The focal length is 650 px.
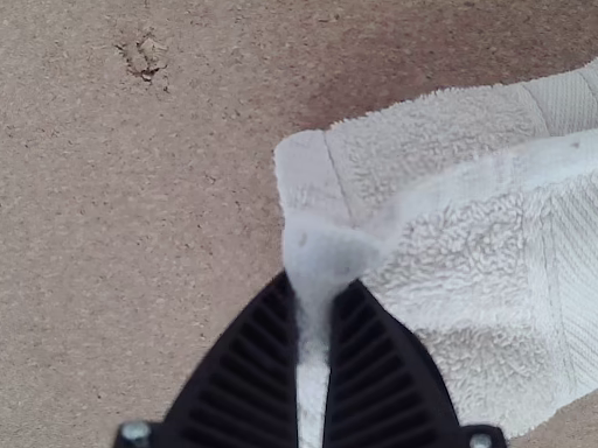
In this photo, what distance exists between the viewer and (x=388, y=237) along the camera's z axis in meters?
0.136

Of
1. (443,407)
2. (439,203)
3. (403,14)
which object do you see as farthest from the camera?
(403,14)

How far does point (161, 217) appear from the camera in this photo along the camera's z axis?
0.591 ft

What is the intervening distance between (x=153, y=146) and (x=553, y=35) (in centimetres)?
12.0

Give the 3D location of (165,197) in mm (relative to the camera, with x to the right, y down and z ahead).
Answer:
(-38, -7, 179)

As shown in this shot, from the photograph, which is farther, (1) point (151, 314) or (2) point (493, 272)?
(1) point (151, 314)

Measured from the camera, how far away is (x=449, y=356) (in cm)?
14.1

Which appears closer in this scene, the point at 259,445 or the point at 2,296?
the point at 259,445

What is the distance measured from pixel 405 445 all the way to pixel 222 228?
0.102 m

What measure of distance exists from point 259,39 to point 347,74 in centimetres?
2.6

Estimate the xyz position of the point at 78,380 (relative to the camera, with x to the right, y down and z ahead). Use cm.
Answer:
(-7.1, 5.0, 19.0)

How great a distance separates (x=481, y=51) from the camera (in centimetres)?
16.9

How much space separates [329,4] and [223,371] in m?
0.109

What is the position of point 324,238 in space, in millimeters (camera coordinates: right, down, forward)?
(5, 3, 132)

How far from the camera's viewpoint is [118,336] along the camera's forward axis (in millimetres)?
187

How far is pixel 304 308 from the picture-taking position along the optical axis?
0.130m

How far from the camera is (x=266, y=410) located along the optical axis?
9.9 centimetres

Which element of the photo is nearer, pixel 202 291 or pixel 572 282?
pixel 572 282

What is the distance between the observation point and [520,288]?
0.466 feet

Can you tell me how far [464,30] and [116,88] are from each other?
0.327 ft

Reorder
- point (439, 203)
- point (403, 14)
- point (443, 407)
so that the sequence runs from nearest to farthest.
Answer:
point (443, 407), point (439, 203), point (403, 14)

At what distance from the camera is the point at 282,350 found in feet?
0.365

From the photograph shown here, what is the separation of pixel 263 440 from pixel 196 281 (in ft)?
0.308
